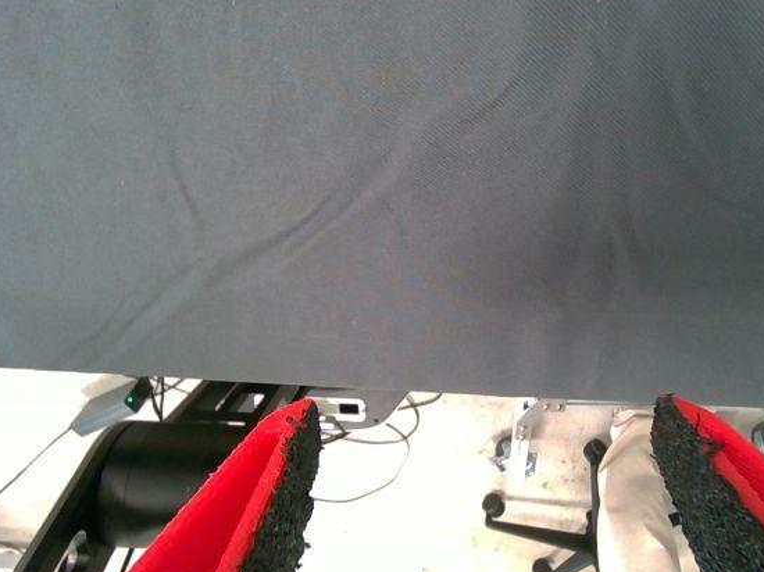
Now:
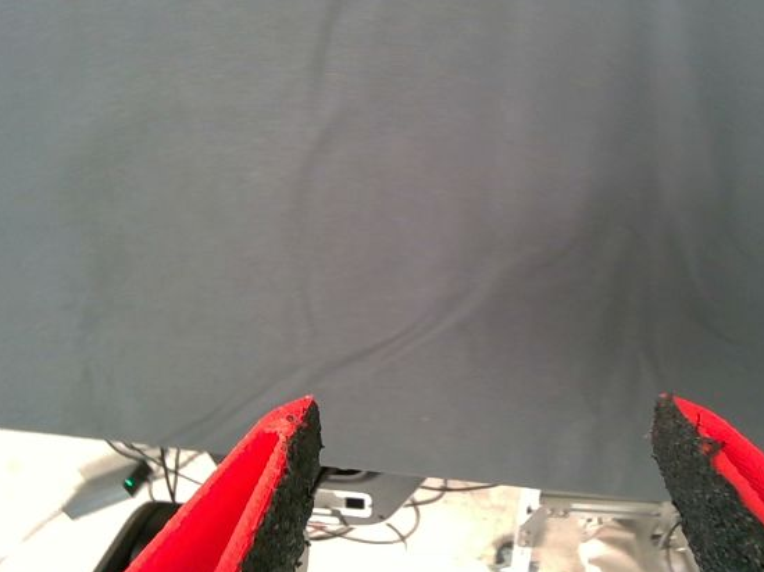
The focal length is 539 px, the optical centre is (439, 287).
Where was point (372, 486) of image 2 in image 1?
[363, 393]
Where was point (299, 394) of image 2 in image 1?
[198, 301]
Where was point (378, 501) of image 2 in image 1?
[371, 406]
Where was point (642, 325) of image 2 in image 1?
[615, 189]
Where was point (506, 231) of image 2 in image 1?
[426, 66]
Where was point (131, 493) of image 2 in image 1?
[133, 409]
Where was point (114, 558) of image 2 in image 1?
[83, 478]
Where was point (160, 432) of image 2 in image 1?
[45, 355]
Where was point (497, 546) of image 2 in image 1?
[497, 440]
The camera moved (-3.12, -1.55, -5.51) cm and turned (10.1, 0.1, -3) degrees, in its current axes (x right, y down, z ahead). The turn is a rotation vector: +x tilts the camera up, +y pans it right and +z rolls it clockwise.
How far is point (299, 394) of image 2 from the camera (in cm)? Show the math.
Match in image 1: (198, 301)
Lens distortion: small
With the camera's turn undone = (198, 301) rotated by (-10.1, -0.1, 3) degrees = (190, 384)
Parallax in x = 190 - 299 = -109 px
Pixels from centre = 190 - 439 = -249 px
Depth = (focal length * move right - pixels from centre * move ahead) / parallax = (539 * (-3.12) - (-249) * (-5.51)) / (-109) = (-1681.68 - 1371.99) / (-109) = -3053.67 / (-109) = 28.0 cm
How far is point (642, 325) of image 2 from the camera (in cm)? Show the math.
Match in image 1: (615, 189)
Lens distortion: small
With the camera's turn undone = (615, 189) rotated by (-10.1, -0.1, 3) degrees = (614, 294)
Parallax in y = 294 - 325 = -31 px
Pixels from centre = 294 - 287 = 7 px
Depth = (focal length * move down - pixels from centre * move ahead) / parallax = (539 * (-1.55) - 7 * (-5.51)) / (-31) = (-835.45 - (-38.57)) / (-31) = -796.88 / (-31) = 25.7 cm
